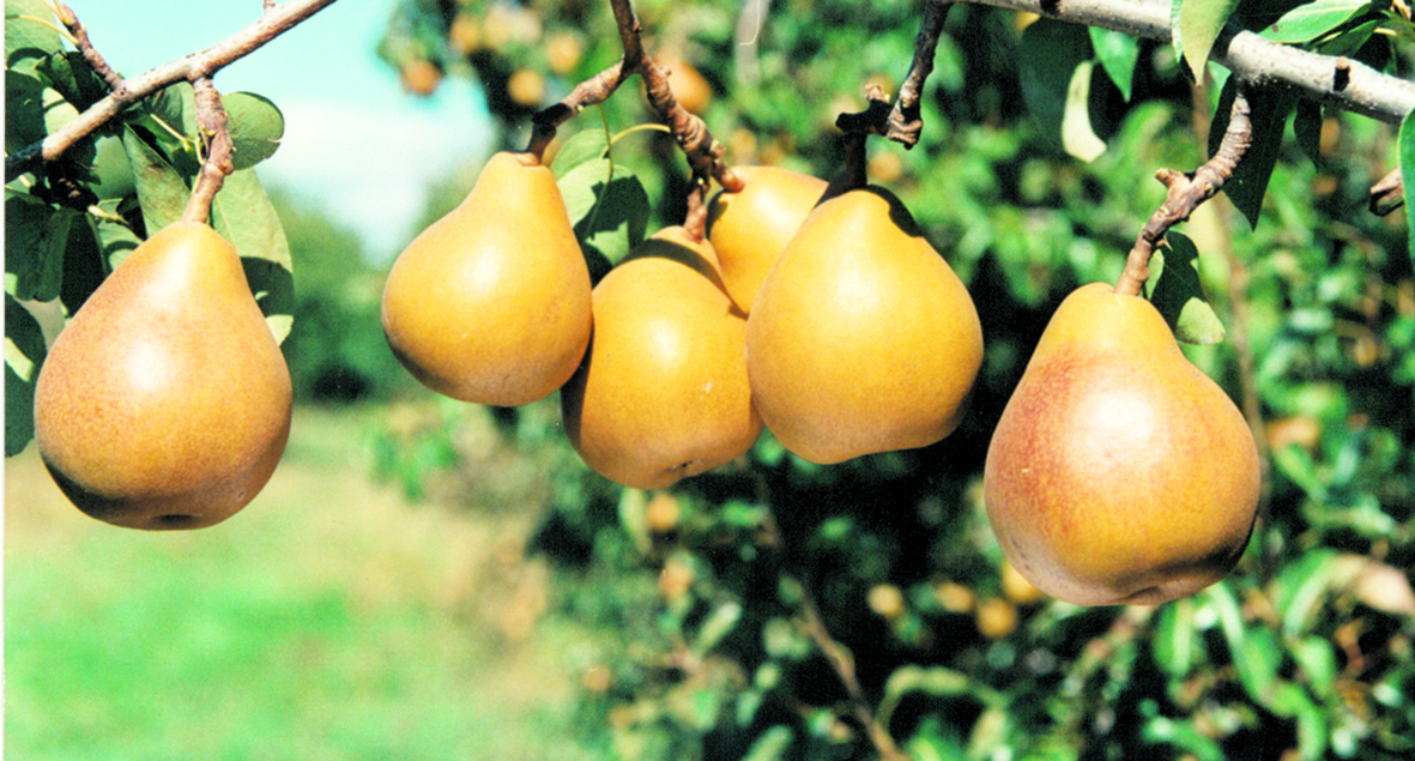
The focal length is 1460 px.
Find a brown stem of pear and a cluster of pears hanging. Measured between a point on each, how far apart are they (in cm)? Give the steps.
Brown stem of pear: at (1187, 195), depth ≈ 38.9 cm
Cluster of pears hanging: at (693, 322), depth ≈ 47.6 cm
Offset in the image plane ≈ 13.6 cm
Depth offset = 47.6 - 38.9 = 8.7 cm
Distance = √(offset in the image plane² + depth offset²) = √(13.6² + 8.7²) = 16.1 cm
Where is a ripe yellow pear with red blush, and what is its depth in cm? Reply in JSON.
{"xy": [1119, 461], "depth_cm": 38.6}
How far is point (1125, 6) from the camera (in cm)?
41.3
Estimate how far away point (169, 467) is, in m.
0.409
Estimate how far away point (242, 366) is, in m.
0.422
